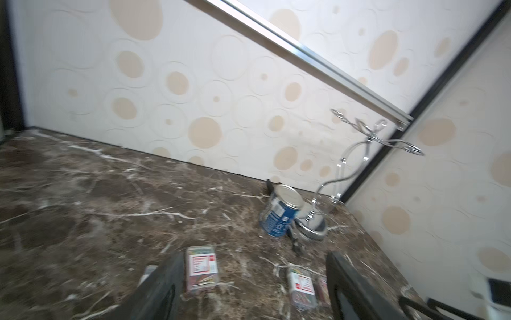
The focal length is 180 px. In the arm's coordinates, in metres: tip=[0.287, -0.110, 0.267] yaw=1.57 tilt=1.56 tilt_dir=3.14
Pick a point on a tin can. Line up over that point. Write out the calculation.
Tin can: at (284, 204)
Spot straight below the gripper: below the image
Offset right in the image ≈ 0.160 m
Offset up in the image ≈ 0.287 m
Image right, in the arm's axes = (cos(yaw), sin(yaw)) = (cos(1.57), sin(1.57)) = (0.001, 1.000)
Image up, in the arm's axes = (-sin(yaw), cos(yaw)) = (-1.000, 0.001)
Move = offset right × image right + offset up × image up = 0.160 × (0.001, 1.000) + 0.287 × (-1.000, 0.001) = (-0.287, 0.160) m
Target = tip + move = (0.287, -0.110) + (-0.287, 0.160) = (0.000, 0.050) m
Distance to move = √((-0.287)² + 0.160²) = 0.329 m
Lined up already (within 0.02 m)? 0.329 ≥ 0.02, so no
